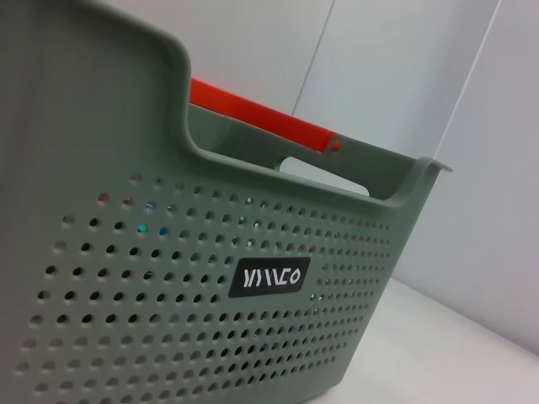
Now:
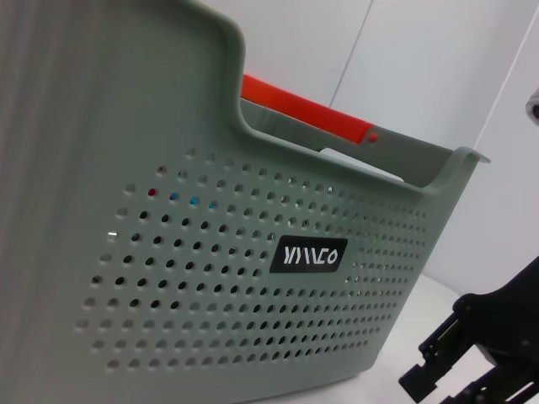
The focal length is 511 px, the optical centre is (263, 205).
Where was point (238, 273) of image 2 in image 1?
[194, 300]
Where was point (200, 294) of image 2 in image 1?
[153, 326]
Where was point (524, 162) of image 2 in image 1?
[486, 163]
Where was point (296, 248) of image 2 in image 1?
[256, 270]
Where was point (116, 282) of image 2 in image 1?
[58, 320]
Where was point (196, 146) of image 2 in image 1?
[142, 170]
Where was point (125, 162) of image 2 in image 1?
[61, 192]
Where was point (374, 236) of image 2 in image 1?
[338, 252]
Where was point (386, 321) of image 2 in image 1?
[353, 335]
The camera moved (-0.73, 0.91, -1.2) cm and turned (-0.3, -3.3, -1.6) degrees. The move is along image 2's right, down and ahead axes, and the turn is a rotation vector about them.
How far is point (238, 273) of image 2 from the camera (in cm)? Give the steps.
In image 1: (194, 300)
Lens distortion: small
With the camera's turn undone = (194, 300) rotated by (0.3, 3.3, 1.6) degrees = (221, 295)
Shift in y = 295 − 273 = 22 px
Pixels from centre = 295 − 205 = 90 px
Depth = (focal length × move down − pixels from centre × move ahead) / shift = (511 × 0.91 − 90 × (-1.2)) / 22 = (465.01 − (-108)) / 22 = 573.01 / 22 = 26.0 cm
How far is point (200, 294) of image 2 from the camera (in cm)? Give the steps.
In image 1: (153, 326)
Lens distortion: small
With the camera's turn undone = (153, 326) rotated by (0.3, 3.3, 1.6) degrees = (180, 319)
Shift in y = 319 − 294 = 25 px
Pixels from centre = 319 − 205 = 114 px
Depth = (focal length × move down − pixels from centre × move ahead) / shift = (511 × 0.91 − 114 × (-1.2)) / 25 = (465.01 − (-136.8)) / 25 = 601.81 / 25 = 24.1 cm
